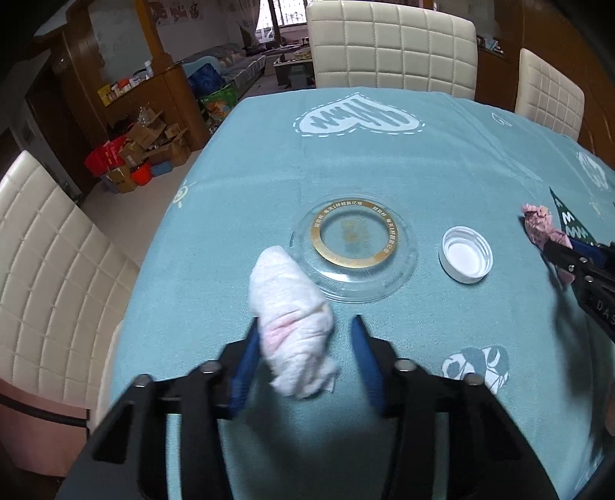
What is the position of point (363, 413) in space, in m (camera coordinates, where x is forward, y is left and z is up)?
(0.101, -0.029, -0.078)

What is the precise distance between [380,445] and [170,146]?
2149mm

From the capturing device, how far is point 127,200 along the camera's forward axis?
64.45 inches

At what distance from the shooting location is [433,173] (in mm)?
186

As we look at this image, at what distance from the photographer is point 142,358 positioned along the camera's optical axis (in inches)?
5.04

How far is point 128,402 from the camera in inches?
1.97

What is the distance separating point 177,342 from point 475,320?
0.628 ft

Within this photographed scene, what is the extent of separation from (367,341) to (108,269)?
54.6cm

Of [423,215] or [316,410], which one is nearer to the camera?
[316,410]

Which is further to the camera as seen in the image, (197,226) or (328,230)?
(197,226)

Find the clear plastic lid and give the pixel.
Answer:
(355, 254)

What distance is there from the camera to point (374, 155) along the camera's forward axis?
0.677 feet

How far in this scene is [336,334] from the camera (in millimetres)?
126

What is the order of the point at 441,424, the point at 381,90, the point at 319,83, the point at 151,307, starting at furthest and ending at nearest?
the point at 319,83, the point at 381,90, the point at 151,307, the point at 441,424

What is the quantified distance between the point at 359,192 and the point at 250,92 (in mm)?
3363

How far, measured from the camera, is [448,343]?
0.368 ft

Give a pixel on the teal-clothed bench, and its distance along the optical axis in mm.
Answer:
[384,161], 200 mm

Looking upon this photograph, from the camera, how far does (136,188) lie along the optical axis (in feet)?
5.600

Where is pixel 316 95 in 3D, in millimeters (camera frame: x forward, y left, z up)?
(318, -14, 271)

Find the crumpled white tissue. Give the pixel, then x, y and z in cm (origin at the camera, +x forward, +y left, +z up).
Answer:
[292, 323], at (10.8, 0.7, -2.9)

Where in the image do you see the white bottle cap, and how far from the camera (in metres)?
(467,254), 0.134 metres
